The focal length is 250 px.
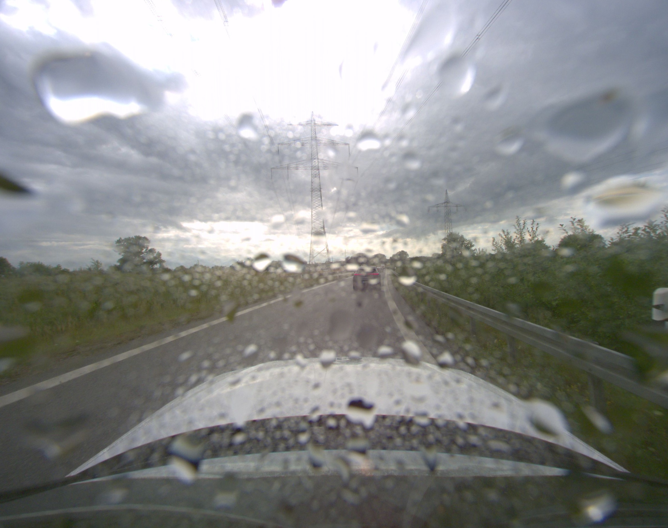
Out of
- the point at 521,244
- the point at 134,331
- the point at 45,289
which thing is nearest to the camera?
the point at 134,331

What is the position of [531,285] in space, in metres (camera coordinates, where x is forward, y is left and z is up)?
(7.57, -5.83, -0.67)

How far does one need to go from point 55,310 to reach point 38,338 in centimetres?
180

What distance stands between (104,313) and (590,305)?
13.3m

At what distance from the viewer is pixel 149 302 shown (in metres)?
10.2

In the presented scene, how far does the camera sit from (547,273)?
5.52m

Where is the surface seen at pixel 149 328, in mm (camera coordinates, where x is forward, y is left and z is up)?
(6435, 4883, -1670)

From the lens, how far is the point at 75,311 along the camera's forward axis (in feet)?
26.2

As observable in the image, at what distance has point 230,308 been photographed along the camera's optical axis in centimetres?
953

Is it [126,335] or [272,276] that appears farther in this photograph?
[272,276]

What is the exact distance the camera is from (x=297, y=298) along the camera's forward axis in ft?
39.9

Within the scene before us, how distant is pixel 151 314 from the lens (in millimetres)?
9501

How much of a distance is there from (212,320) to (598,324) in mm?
8739

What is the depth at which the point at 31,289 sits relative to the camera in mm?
8511

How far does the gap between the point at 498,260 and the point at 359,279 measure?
7107 mm

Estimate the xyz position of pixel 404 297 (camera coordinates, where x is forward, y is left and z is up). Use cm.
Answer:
(1178, -309, -162)

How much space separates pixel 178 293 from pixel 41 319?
226 inches

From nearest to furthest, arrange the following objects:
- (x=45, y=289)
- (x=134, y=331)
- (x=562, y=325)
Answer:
1. (x=562, y=325)
2. (x=134, y=331)
3. (x=45, y=289)

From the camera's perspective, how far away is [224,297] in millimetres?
14079

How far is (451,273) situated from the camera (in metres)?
16.2

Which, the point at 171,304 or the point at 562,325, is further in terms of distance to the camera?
the point at 171,304

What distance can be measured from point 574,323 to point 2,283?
604 inches
